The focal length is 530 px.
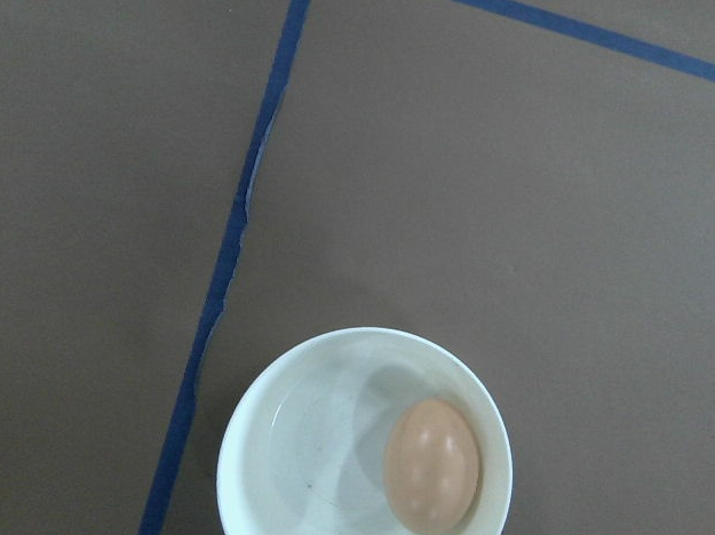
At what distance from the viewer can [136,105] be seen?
0.265 m

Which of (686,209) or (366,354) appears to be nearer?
(366,354)

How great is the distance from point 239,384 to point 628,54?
0.892 ft

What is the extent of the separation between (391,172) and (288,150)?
5.4cm

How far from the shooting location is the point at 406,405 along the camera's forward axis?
264 mm

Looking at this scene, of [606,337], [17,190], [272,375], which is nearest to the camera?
[272,375]

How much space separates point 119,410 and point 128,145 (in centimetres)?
12.9

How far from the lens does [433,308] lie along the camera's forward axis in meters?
0.272

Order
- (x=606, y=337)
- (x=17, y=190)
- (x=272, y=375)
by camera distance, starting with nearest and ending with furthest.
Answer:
1. (x=272, y=375)
2. (x=17, y=190)
3. (x=606, y=337)

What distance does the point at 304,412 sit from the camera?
0.259 meters

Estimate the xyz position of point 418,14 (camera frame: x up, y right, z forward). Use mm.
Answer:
(134, 32, 281)

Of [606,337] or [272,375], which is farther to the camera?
[606,337]

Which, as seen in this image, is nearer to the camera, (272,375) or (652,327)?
(272,375)

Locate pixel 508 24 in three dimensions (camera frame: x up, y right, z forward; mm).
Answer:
(130, 81, 285)

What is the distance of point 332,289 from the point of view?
0.880ft

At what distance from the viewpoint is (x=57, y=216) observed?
258mm

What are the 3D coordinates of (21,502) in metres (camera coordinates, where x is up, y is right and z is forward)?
(-0.110, -0.157, 0.247)

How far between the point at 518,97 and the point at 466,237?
0.264ft

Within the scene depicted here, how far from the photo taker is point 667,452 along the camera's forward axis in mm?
279

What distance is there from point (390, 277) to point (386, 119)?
0.082m

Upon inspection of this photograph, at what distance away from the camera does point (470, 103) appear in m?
0.281

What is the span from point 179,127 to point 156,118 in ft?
0.039

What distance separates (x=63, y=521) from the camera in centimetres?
24.9
